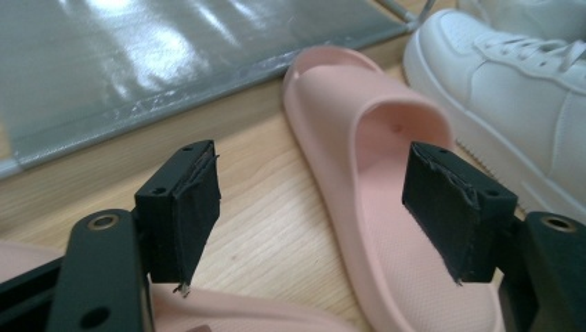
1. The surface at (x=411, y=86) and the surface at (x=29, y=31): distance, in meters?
0.379 meters or so.
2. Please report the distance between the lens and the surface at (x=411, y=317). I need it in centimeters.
19.6 centimeters or so.
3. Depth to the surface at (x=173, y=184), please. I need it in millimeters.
Estimated at 75 millimeters.
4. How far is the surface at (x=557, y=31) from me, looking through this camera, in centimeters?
Its depth is about 35.8 centimeters.
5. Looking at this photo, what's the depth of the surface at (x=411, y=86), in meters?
That's 0.320 meters.
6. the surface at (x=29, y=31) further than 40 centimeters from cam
no
